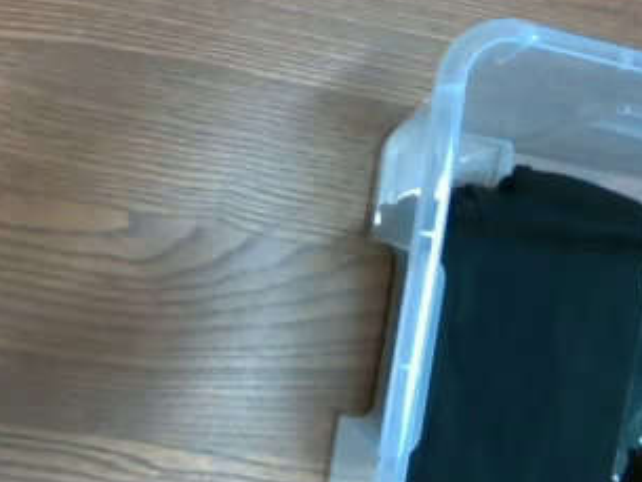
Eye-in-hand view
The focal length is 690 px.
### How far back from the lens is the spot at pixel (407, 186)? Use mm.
It's roughly 375 mm from the lens.

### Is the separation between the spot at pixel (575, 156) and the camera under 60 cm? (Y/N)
Y

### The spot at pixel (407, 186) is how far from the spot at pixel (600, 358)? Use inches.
About 5.1 in apart.

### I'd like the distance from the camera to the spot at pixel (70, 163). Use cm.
I'd estimate 36.6 cm.

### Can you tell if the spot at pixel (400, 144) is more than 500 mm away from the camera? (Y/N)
N

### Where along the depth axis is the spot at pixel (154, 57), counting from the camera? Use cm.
The spot at pixel (154, 57) sits about 37.6 cm away.

